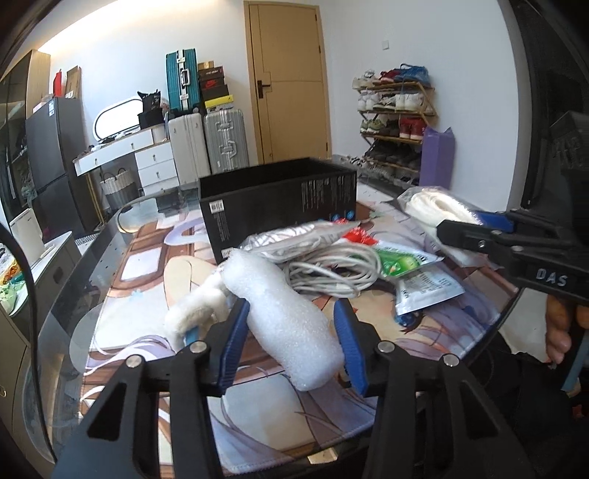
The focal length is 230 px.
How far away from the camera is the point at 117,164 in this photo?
1653 millimetres

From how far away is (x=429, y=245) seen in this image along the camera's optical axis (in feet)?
0.764

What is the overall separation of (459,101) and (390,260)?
5.376 ft

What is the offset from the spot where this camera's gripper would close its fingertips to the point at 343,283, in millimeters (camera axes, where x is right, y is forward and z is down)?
(38, 38, -5)

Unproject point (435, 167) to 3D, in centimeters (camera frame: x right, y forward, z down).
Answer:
(91.4, 118.8, -50.2)

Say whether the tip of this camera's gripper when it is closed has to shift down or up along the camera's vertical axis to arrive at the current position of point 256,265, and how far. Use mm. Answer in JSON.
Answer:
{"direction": "up", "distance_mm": 23}

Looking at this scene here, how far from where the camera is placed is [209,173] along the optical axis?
1812mm

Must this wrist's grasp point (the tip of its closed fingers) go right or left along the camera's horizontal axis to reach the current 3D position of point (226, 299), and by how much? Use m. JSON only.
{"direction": "left", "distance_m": 0.044}

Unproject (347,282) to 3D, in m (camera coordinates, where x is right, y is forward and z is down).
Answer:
(0.042, 0.170, 0.028)

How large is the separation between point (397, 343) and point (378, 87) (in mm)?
1830

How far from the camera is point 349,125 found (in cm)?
220.3

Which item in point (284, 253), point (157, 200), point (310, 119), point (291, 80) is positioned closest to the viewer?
point (284, 253)

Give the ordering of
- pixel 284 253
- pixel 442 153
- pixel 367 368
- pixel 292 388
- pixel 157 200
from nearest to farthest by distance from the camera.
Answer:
pixel 367 368 → pixel 292 388 → pixel 284 253 → pixel 157 200 → pixel 442 153

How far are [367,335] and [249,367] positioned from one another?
8.5 centimetres

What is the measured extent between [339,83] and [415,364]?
2.739 meters

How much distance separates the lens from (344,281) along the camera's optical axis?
0.166 m

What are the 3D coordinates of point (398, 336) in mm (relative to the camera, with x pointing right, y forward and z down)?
(74, 139, 65)

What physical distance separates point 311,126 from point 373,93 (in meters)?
1.092

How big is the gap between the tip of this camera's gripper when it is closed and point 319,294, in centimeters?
5.8

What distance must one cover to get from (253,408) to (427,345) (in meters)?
0.122

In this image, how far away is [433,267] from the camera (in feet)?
0.593

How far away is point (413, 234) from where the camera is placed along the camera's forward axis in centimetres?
25.7

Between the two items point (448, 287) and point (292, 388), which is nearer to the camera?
point (292, 388)

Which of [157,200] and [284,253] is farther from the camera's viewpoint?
[157,200]

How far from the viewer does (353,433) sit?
86 mm

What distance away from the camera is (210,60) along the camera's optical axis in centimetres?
160.4
